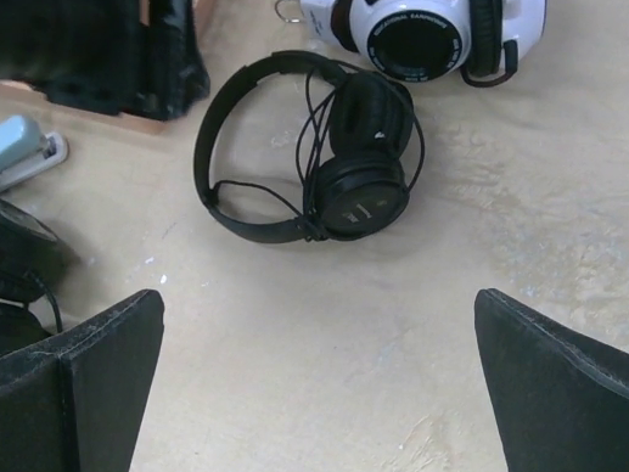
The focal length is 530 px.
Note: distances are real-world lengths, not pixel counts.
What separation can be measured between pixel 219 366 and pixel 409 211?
7.38 inches

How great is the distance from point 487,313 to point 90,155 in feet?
1.427

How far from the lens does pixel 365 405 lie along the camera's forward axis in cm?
37.2

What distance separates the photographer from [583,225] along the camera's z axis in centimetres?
37.0

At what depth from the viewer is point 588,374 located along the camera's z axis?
8.6cm

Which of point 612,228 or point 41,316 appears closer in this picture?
point 612,228

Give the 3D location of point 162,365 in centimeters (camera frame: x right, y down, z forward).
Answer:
(-11.9, 10.2, 41.4)

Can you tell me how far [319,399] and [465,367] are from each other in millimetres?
106

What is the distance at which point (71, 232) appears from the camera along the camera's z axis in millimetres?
466

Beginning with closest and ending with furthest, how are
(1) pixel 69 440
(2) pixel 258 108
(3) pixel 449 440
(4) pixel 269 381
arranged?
(1) pixel 69 440, (3) pixel 449 440, (4) pixel 269 381, (2) pixel 258 108

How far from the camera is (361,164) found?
352mm

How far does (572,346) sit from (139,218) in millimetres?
408

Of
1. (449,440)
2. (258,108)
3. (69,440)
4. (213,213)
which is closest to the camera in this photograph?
(69,440)

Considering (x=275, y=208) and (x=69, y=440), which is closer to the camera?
(x=69, y=440)

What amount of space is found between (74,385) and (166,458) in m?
0.336

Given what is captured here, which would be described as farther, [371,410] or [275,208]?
[275,208]

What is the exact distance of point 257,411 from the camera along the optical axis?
1.273ft

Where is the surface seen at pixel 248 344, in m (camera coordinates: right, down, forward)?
(-0.050, 0.083, 0.403)

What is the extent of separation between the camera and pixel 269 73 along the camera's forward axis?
456 millimetres

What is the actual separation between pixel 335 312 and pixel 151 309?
0.868ft

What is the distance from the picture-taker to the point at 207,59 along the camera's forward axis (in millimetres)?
482

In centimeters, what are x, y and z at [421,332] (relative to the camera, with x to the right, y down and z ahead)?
(7.7, 6.9, 37.6)

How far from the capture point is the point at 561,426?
95mm
